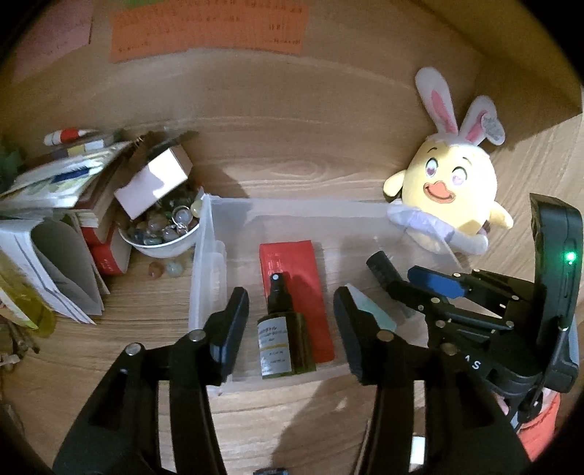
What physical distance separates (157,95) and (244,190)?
0.558ft

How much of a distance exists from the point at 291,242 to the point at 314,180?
12.6 centimetres

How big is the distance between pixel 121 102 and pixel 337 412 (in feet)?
1.227

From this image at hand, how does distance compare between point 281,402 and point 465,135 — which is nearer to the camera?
point 281,402

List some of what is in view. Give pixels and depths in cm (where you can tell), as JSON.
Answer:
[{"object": "olive spray bottle", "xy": [279, 340], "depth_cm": 15.0}, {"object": "black cylinder", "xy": [378, 267], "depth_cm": 24.5}, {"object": "clear plastic bin", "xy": [292, 203]}, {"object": "white box", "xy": [153, 183], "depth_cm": 17.2}, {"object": "red packet", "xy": [292, 263], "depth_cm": 22.2}]

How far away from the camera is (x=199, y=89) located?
18.5 cm

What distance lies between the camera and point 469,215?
229 mm

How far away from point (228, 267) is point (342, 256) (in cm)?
13.9

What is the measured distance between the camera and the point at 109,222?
0.554 feet

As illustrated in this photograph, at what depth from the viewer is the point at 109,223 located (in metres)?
0.169

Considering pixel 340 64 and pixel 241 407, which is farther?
pixel 340 64

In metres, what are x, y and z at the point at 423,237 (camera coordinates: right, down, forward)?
(0.171, 0.001, 0.254)

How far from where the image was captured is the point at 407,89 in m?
0.239

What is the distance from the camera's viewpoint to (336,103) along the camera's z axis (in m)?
0.240

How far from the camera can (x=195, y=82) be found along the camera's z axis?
0.584 ft

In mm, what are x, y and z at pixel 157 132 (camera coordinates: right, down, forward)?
(-151, -117, 201)

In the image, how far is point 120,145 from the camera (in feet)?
0.491

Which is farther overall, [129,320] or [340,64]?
[340,64]
